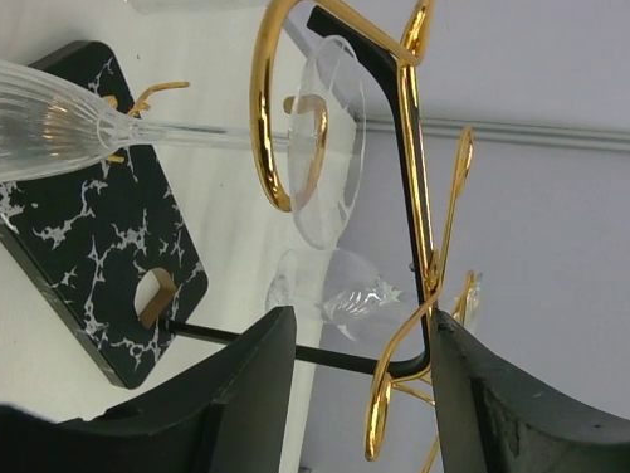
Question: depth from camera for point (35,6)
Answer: Close to 13.4 in.

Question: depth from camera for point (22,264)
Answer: Close to 13.6 in.

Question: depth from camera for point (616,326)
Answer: Close to 32.6 in.

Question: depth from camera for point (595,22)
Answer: Close to 24.4 in.

